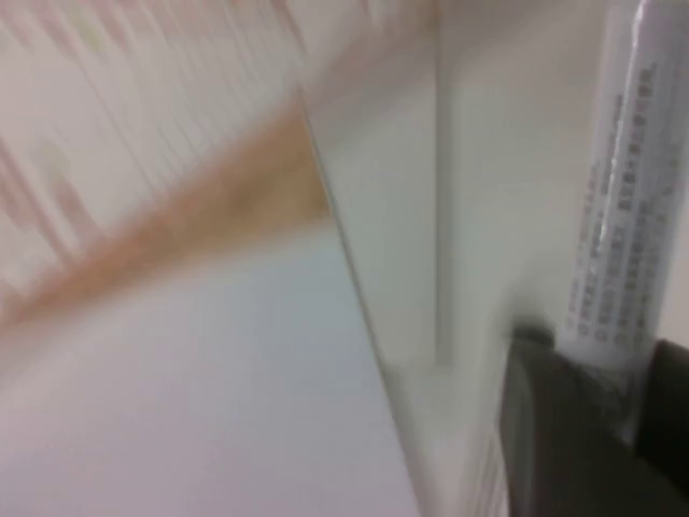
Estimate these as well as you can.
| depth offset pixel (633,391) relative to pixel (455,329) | -132mm |
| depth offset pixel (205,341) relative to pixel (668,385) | 143mm |
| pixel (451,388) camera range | 227mm |
